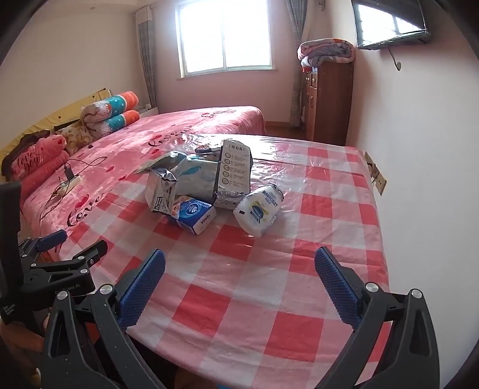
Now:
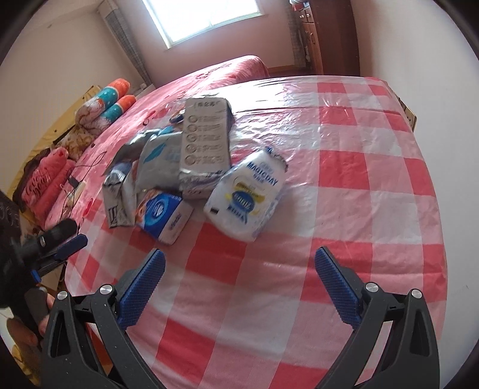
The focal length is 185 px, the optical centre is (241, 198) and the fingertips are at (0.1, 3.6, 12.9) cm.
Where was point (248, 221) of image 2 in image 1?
[260, 222]
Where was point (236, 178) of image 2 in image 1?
[254, 197]
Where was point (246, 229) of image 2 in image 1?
[259, 227]
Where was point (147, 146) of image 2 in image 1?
[183, 164]
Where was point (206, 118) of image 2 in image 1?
[236, 157]
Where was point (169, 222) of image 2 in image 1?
[202, 218]
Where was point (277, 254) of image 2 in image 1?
[274, 245]
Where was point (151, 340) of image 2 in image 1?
[169, 304]
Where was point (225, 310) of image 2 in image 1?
[239, 276]
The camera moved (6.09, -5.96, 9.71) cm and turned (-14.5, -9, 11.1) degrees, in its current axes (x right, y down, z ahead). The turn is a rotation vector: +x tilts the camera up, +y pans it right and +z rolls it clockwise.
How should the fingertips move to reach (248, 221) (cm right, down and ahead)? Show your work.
Match in image 1: (260, 222)
Lens distortion: small
Corrected for the turn = (260, 222) rotated by (14.5, 9, -11.1) degrees = (290, 168)
Parallax in y = 168 - 221 = -53 px
Pixels from centre = 168 - 198 = -30 px
Depth = (focal length * move down - pixels from centre * move ahead) / parallax = (185 * (-5.96) - (-30) * 9.71) / (-53) = (-1102.6 - (-291.3)) / (-53) = -811.3 / (-53) = 15.3 cm
Right of the camera = (x - centre x) * depth / focal length = (248 - 241) * 15.3 / 185 = 0.6 cm
Down from the camera = (y - centre y) * depth / focal length = (221 - 198) * 15.3 / 185 = 1.9 cm
From the fingertips = (right, down, depth) - fingertips = (0.6, 1.9, 15.3) - (0.1, 3.6, 12.9) = (0.5, -1.7, 2.4) cm
Would closing now pinch that exact spot? no
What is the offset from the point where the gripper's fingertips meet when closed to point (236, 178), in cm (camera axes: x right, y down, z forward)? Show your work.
Match in image 1: (254, 197)
Lens distortion: small
Corrected for the turn = (254, 197) rotated by (14.5, 9, -11.1) degrees = (280, 143)
Parallax in x = 280 - 236 = 44 px
Pixels from centre = 280 - 241 = 39 px
Depth = (focal length * move right - pixels from centre * move ahead) / parallax = (185 * 6.09 - 39 * 9.71) / 44 = (1126.65 - 378.69) / 44 = 747.96 / 44 = 17.0 cm
Right of the camera = (x - centre x) * depth / focal length = (236 - 241) * 17.0 / 185 = -0.5 cm
Down from the camera = (y - centre y) * depth / focal length = (178 - 198) * 17.0 / 185 = -1.8 cm
From the fingertips = (right, down, depth) - fingertips = (-0.5, -1.8, 17.0) - (0.1, 3.6, 12.9) = (-0.6, -5.4, 4.1) cm
Would closing now pinch that exact spot? no
